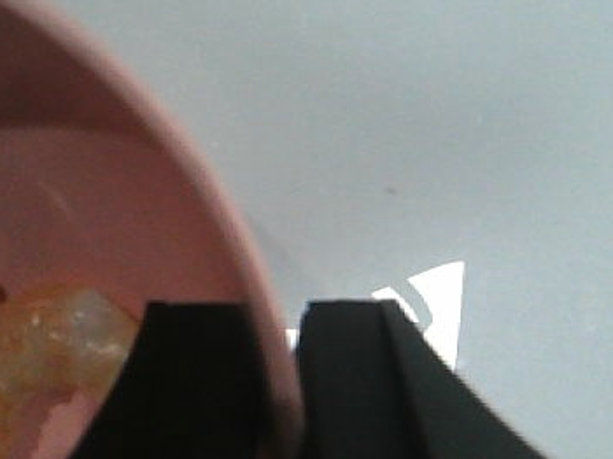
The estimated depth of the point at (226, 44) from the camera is 15.4 centimeters.
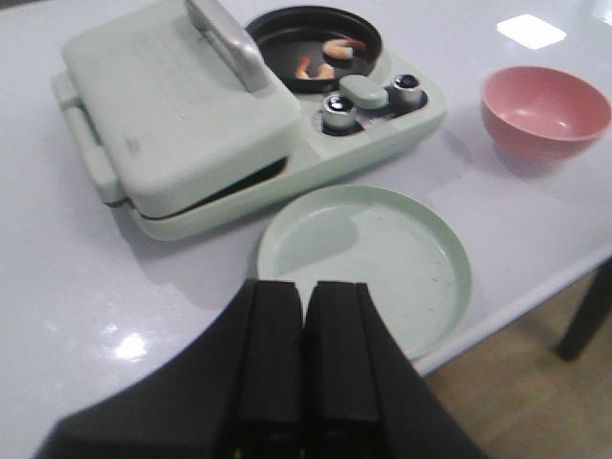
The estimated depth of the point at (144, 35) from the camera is 48.1 centimeters.
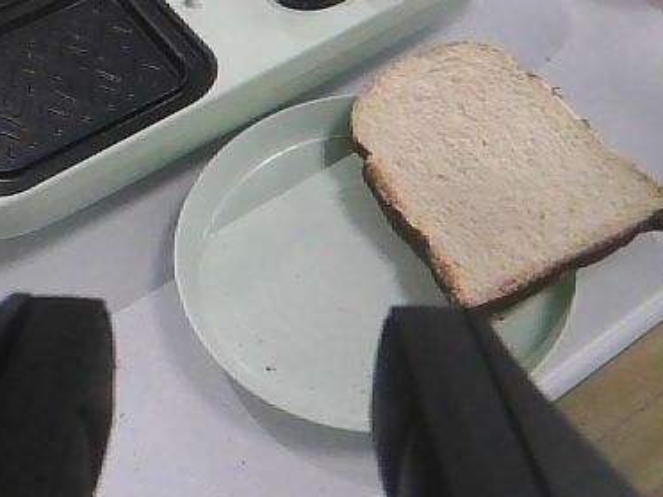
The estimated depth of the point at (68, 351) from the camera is 10.2 centimeters.
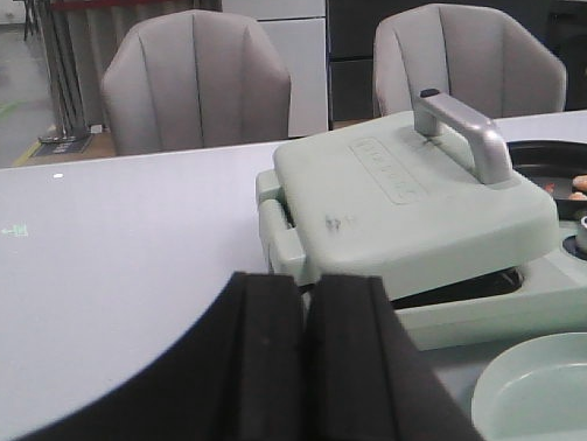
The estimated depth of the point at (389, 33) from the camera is 136.5 centimeters.
